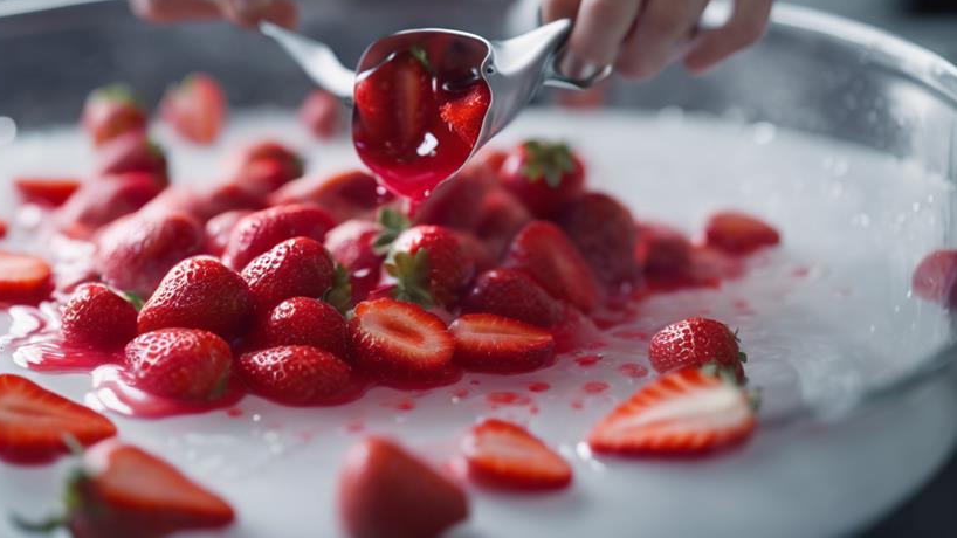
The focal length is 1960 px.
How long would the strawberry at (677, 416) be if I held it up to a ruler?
0.039 meters
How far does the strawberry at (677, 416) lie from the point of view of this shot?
0.458 meters
